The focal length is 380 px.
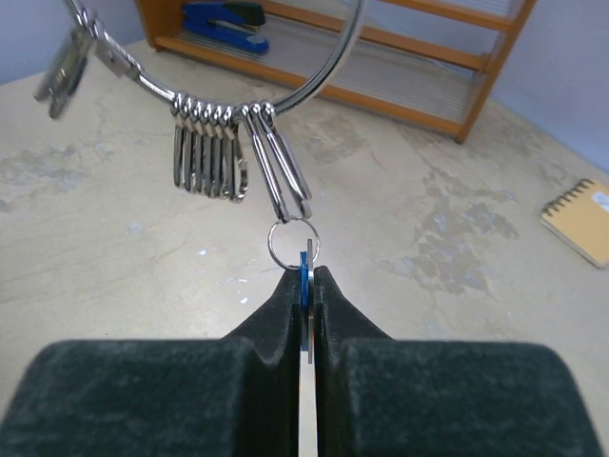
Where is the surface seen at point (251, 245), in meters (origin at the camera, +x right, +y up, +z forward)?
(-0.063, -0.012, 0.400)

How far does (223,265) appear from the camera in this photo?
0.385 meters

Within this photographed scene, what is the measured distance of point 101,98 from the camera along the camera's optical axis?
0.519m

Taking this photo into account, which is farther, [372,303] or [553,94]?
[553,94]

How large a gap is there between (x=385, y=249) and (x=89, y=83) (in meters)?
0.485

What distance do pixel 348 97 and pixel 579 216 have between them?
319 millimetres

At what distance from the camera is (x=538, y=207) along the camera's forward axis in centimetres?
44.8

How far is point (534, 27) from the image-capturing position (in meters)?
0.504

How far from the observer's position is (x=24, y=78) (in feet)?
1.759

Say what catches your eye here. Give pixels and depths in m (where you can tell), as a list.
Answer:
- small split ring (270, 243)
- blue-tagged key (305, 271): 0.132 m
- keyring (323, 83)

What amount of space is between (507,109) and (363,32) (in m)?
0.262

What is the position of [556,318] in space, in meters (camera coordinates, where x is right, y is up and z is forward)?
(0.245, -0.085, 0.369)

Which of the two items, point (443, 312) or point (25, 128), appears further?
point (25, 128)

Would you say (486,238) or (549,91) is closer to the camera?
(486,238)

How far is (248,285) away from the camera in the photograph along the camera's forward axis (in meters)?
0.374

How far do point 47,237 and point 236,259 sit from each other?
20.5 centimetres

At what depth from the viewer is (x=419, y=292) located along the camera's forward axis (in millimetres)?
378

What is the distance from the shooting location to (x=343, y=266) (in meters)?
0.392
